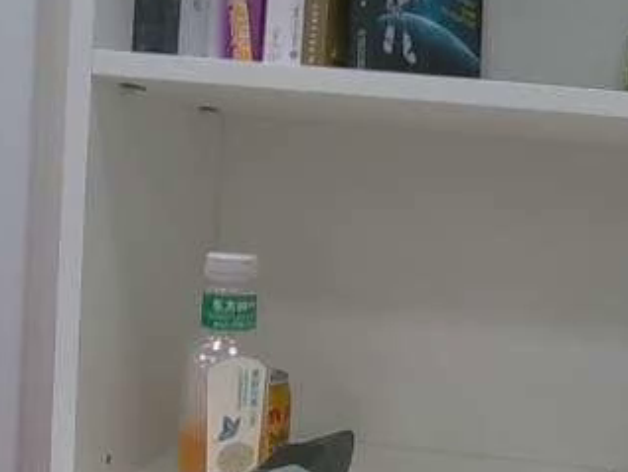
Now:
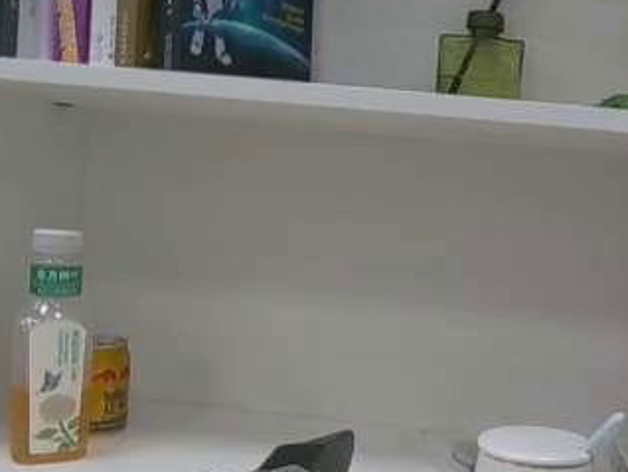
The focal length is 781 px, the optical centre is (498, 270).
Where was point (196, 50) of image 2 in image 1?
[388, 47]
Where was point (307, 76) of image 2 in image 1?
[479, 75]
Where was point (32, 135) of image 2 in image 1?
[180, 143]
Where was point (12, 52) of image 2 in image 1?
[175, 50]
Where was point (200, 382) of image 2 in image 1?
[348, 415]
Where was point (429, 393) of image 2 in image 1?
[605, 429]
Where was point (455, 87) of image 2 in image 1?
out of view
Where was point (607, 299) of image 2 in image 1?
out of view
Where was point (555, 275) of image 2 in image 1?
out of view
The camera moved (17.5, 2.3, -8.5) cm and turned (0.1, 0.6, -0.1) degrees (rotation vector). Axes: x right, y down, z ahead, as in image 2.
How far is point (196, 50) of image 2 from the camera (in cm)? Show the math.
In image 1: (388, 47)
Lens distortion: small
Corrected for the turn = (388, 47) rotated by (-0.1, -0.6, 0.1) degrees = (380, 48)
Disparity in x = 380 - 196 = 184 px
Pixels from centre = 380 - 498 = -118 px
Depth = (focal length * move right - pixels from centre * move ahead) / disparity = (781 * 17.5 - (-118) * (-8.5)) / 184 = (13667.5 - 1003) / 184 = 12664.5 / 184 = 68.8 cm
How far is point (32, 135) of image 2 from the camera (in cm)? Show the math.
In image 1: (180, 143)
Lens distortion: small
Corrected for the turn = (180, 143) rotated by (-0.1, -0.6, 0.1) degrees = (171, 143)
Disparity in x = 171 - 32 = 139 px
Pixels from centre = 171 - 498 = -327 px
Depth = (focal length * move right - pixels from centre * move ahead) / disparity = (781 * 17.5 - (-327) * (-8.5)) / 139 = (13667.5 - 2779.5) / 139 = 10888 / 139 = 78.3 cm
